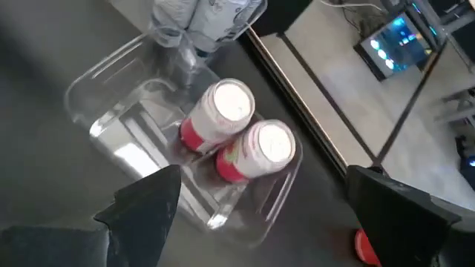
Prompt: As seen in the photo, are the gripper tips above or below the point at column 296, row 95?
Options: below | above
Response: below

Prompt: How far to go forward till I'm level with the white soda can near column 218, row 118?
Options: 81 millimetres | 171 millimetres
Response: 171 millimetres

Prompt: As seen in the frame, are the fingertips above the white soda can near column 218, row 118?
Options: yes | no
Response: no

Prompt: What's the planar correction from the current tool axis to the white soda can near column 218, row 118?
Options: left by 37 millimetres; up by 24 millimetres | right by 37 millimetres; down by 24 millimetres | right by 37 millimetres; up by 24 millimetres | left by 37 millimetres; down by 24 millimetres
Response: left by 37 millimetres; down by 24 millimetres

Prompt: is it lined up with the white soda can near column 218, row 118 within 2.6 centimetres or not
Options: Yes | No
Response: No

